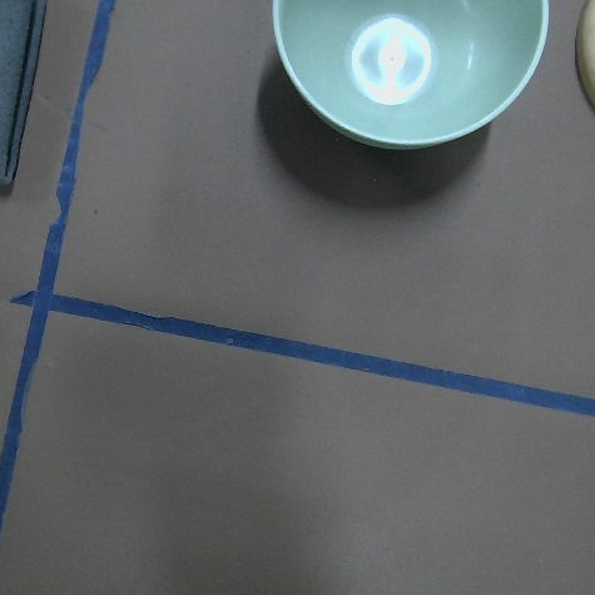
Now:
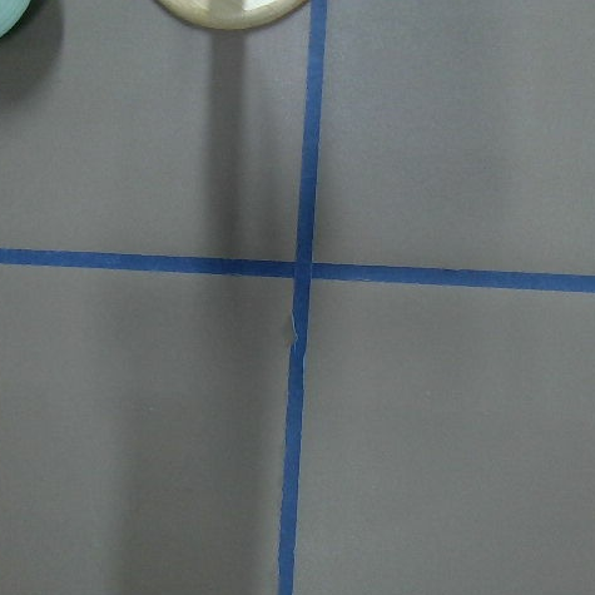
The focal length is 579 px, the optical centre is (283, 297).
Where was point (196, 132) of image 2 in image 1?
out of view
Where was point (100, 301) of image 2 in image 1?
[498, 435]
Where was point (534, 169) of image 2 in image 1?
out of view
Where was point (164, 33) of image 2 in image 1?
out of view
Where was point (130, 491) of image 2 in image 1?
out of view
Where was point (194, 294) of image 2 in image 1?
out of view
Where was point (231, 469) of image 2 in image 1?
out of view
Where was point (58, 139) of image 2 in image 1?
[471, 250]
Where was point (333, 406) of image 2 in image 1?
out of view
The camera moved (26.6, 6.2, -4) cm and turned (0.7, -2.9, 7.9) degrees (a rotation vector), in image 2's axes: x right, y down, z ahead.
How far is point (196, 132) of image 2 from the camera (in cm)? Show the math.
In image 1: out of view, so can't triangulate
Depth ≈ 36.5 cm
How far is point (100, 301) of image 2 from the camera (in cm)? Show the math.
In image 1: (498, 435)
Lens distortion: small
With the camera's turn undone = (498, 435) rotated by (-0.7, 2.9, -7.9) degrees = (551, 412)
Shift in x = 551 - 100 = 451 px
Pixels from centre = 551 - 283 = 268 px
Depth = (focal length * move right - pixels from centre * move ahead) / shift = (579 * 26.6 - 268 * (-4)) / 451 = (15401.4 - (-1072)) / 451 = 16473.4 / 451 = 36.5 cm
